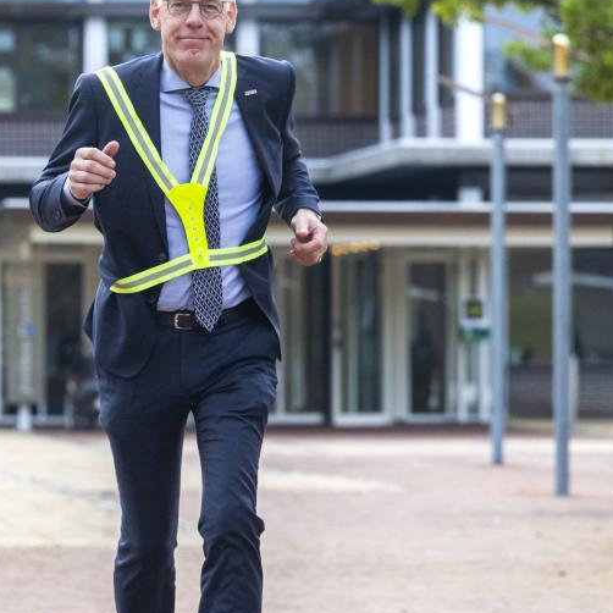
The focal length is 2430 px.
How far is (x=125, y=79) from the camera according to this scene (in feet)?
19.2

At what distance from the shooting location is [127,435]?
19.1 ft

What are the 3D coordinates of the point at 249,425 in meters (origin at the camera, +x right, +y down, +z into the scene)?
(-0.13, 0.28, 5.70)

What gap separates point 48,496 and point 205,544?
42.8 ft

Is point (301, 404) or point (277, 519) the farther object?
point (301, 404)

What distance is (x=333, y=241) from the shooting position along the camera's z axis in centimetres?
3383

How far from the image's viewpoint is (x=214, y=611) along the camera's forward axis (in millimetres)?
5667

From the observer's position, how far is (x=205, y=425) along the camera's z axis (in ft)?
18.7

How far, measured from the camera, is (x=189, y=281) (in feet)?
18.8

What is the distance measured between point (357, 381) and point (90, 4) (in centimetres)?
827

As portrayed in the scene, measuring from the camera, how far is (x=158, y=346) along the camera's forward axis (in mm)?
5764

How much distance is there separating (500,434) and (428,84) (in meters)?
15.2

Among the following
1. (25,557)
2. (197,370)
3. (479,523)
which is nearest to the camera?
(197,370)

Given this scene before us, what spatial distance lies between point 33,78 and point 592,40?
1819cm

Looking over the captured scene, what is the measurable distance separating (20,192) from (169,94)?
35287mm

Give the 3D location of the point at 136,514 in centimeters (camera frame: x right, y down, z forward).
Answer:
(-42, 51, 591)

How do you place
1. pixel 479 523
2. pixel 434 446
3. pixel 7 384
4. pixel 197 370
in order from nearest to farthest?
pixel 197 370, pixel 479 523, pixel 434 446, pixel 7 384

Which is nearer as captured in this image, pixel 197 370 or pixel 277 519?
pixel 197 370

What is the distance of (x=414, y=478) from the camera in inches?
861

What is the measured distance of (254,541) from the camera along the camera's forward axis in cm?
567

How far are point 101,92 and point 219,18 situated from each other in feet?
1.09

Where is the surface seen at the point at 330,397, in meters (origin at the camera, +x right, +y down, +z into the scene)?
(0.35, 1.34, 35.88)

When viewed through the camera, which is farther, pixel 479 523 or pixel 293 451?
pixel 293 451
